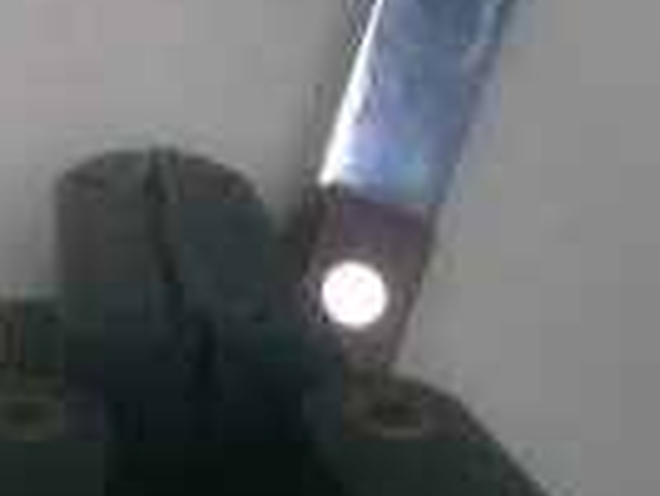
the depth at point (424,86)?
4.9 in

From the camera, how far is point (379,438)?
2.9 in

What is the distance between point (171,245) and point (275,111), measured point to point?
1.6 in

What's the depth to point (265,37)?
4.8 in

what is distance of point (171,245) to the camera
3.4 in

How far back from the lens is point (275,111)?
4.8 in

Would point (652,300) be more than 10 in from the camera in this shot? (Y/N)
N

